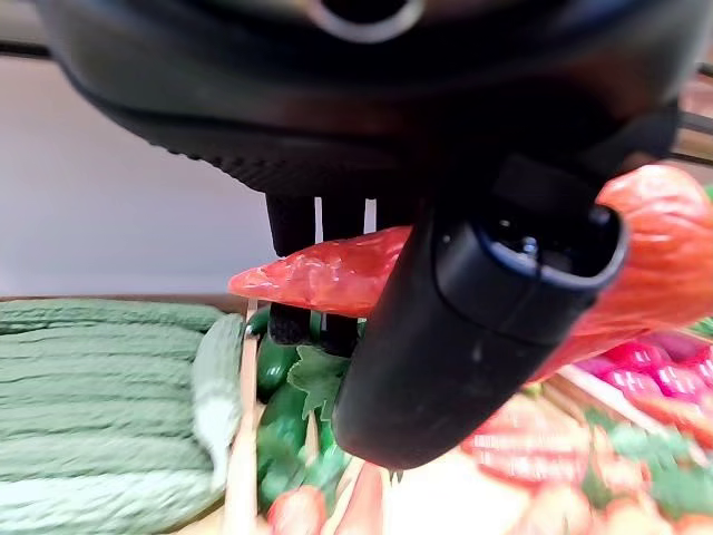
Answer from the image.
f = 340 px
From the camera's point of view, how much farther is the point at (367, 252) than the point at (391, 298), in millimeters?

Roughly 30 millimeters.

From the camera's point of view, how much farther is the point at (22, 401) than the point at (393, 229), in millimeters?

Roughly 165 millimeters.

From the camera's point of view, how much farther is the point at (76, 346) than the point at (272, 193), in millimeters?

Roughly 253 millimeters.

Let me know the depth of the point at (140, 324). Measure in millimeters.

That's 396 millimeters.

